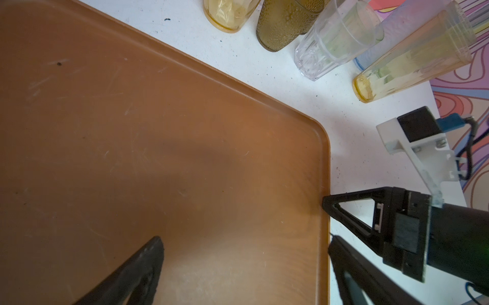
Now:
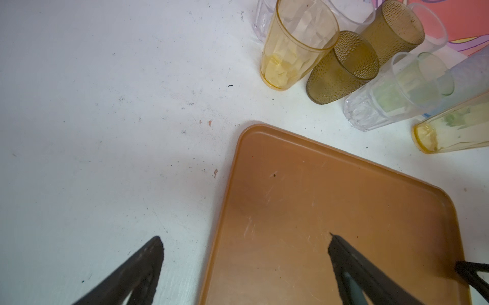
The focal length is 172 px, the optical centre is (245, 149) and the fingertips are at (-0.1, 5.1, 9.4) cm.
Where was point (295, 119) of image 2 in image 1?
[247, 64]
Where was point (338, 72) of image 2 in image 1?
[286, 5]
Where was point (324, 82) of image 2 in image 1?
[272, 20]
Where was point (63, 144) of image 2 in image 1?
out of view
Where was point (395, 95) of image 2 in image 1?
[339, 32]
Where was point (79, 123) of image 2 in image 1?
out of view
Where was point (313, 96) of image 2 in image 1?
[264, 41]
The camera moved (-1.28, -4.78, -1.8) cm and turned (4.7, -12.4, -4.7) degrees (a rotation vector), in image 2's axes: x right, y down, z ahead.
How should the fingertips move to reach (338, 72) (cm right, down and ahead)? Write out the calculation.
In image 1: (286, 5)
Lens distortion: small
Corrected for the turn = (286, 5) rotated by (-4.7, 12.4, 4.7) degrees = (336, 22)
Parallax in y = 22 − 72 = -50 px
Pixels from centre = 22 − 149 = -127 px
Depth = (focal length × move down − pixels from centre × move ahead) / parallax = (172 × (-4.78) − (-127) × (-1.8)) / (-50) = (-822.16 − 228.6) / (-50) = -1050.76 / (-50) = 21.0 cm
Right of the camera ≈ 11.3 cm
Down from the camera ≈ -8.8 cm
From the fingertips = (right, down, depth) − fingertips = (11.3, -8.8, 21.0) − (-0.1, 5.1, 9.4) = (11.4, -13.9, 11.6) cm
Would the fingertips close on that exact spot? no
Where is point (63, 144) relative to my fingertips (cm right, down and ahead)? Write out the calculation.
In image 1: out of view, so can't triangulate
Estimated depth ≈ 18.2 cm
Right of the camera = (x − centre x) × depth / focal length = (63 − 245) × 18.2 / 172 = -19.3 cm
Down from the camera = (y − centre y) × depth / focal length = (144 − 149) × 18.2 / 172 = -0.5 cm
From the fingertips = (right, down, depth) − fingertips = (-19.3, -0.5, 18.2) − (-0.1, 5.1, 9.4) = (-19.2, -5.6, 8.8) cm
Would the fingertips close on that exact spot? no
